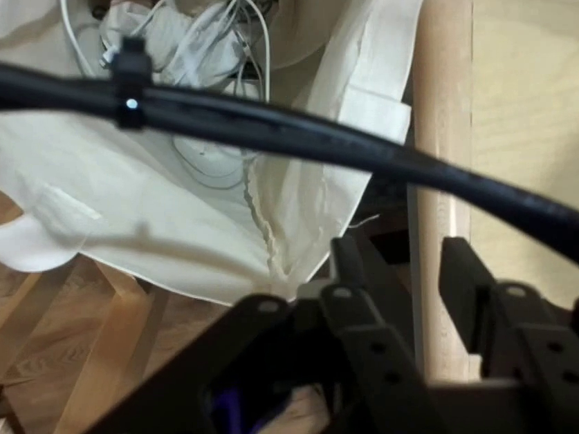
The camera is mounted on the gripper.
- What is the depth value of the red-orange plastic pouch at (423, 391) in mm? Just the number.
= can't see any red-orange plastic pouch
- Let me check the distance from pixel (443, 210) to the bag at (176, 226). (in mm) Just the number.
= 166
- What is the Euclidean distance between pixel (387, 345) and pixel (253, 71) in mm? Just the number.
= 443
- From the camera, how far is pixel (229, 418) in mm? Just the number.
= 99
